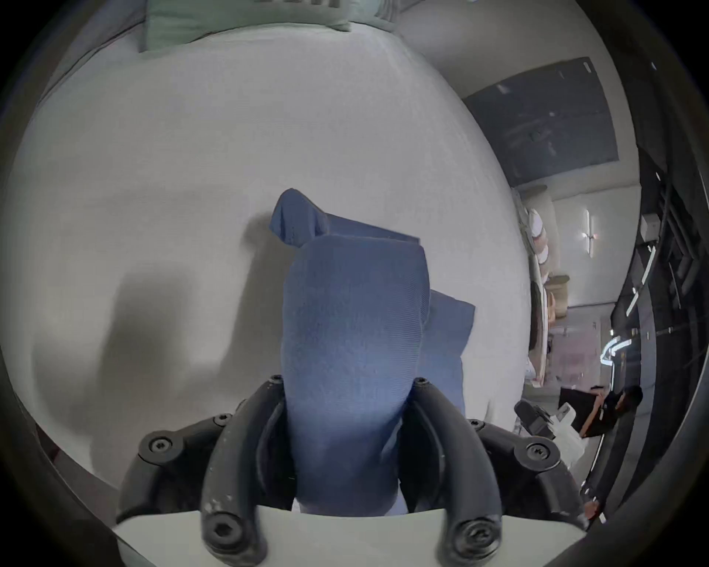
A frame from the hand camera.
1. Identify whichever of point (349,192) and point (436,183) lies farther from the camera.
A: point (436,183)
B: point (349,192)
A: point (436,183)
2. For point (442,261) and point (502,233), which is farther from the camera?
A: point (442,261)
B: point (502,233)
B: point (502,233)
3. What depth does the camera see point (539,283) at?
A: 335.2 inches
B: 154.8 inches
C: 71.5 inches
C: 71.5 inches
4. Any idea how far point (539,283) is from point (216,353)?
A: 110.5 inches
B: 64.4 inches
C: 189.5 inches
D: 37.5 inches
A: 110.5 inches
